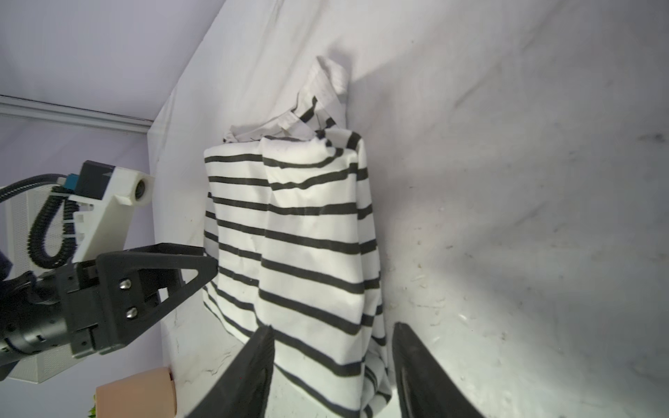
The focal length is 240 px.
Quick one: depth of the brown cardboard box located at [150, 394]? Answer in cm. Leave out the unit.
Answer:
48.2
